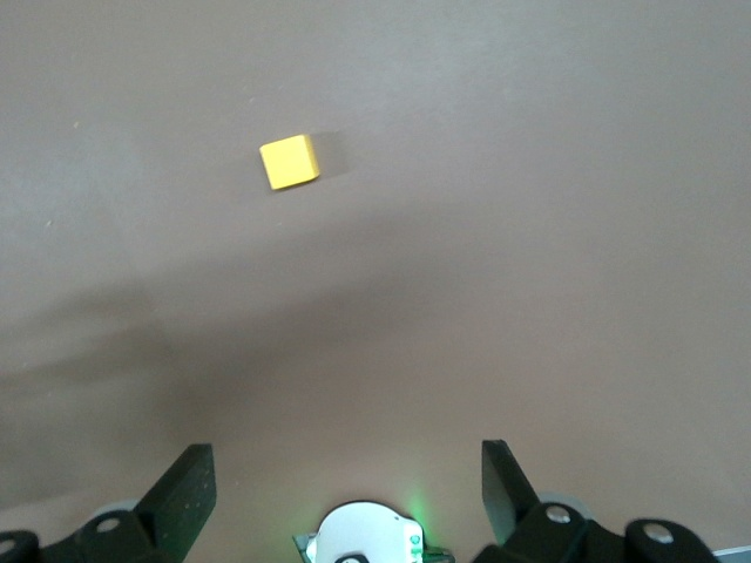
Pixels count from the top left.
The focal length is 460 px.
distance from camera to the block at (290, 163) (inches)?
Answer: It's roughly 20.2 in from the lens.
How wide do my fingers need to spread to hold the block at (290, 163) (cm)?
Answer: Roughly 5.7 cm.
